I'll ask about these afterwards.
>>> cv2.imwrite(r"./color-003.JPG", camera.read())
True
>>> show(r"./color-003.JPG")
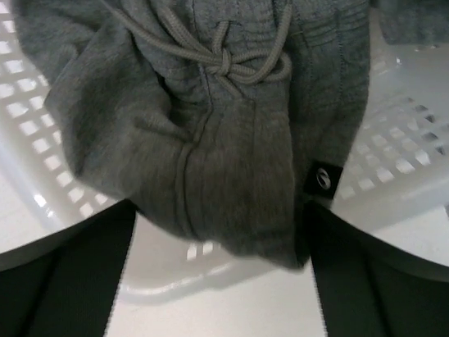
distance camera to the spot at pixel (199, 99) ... 19 cm
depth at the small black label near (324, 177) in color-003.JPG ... 16 cm
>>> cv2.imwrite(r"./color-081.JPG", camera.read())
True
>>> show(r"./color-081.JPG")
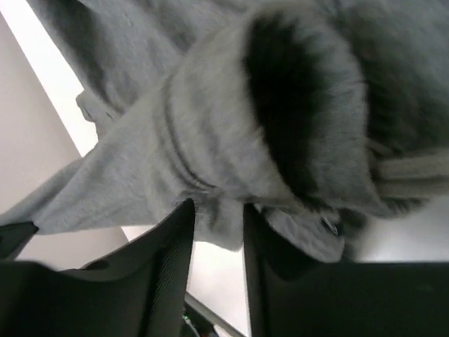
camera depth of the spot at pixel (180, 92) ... 12 cm
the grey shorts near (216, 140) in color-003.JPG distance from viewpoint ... 15 cm
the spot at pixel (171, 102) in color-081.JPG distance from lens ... 12 cm
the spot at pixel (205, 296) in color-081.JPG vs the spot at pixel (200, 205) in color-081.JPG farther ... The spot at pixel (205, 296) in color-081.JPG
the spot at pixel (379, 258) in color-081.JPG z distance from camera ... 18 cm
